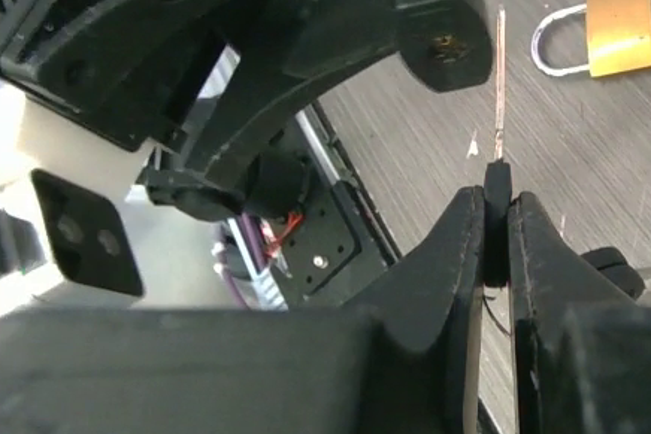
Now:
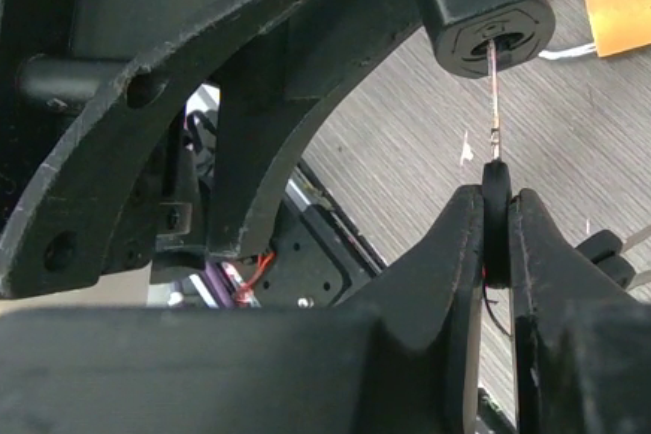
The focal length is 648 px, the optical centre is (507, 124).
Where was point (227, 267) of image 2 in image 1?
[262, 223]
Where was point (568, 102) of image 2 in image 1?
[562, 113]
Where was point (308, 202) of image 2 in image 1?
[338, 177]
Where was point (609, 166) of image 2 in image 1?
[588, 171]
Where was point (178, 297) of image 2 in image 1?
[220, 246]
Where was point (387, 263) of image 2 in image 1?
[394, 243]
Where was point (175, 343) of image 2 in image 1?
on the gripper
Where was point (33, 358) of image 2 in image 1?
on the gripper
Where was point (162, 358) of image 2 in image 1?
on the gripper
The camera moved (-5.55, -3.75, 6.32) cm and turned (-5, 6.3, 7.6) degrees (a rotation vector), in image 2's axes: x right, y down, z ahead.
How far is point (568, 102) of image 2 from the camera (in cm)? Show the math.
In image 1: (562, 113)
Lens distortion: small
Corrected for the turn = (562, 113) rotated by (5, -6.3, -7.6) degrees = (485, 54)
Parallax in x = 485 − 568 = -83 px
Pixels from centre = 485 − 507 = -22 px
Depth = (focal length × move right − pixels from centre × move ahead) / parallax = (648 × (-5.55) − (-22) × 6.32) / (-83) = (-3596.4 − (-139.04)) / (-83) = -3457.36 / (-83) = 41.7 cm
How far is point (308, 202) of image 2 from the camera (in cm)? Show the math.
In image 1: (338, 177)
Lens distortion: small
Corrected for the turn = (338, 177) rotated by (5, -6.3, -7.6) degrees = (266, 149)
Parallax in y = 149 − 202 = -53 px
Pixels from centre = 149 − 124 = 25 px
Depth = (focal length × move down − pixels from centre × move ahead) / parallax = (648 × (-3.75) − 25 × 6.32) / (-53) = (-2430 − 158) / (-53) = -2588 / (-53) = 48.8 cm
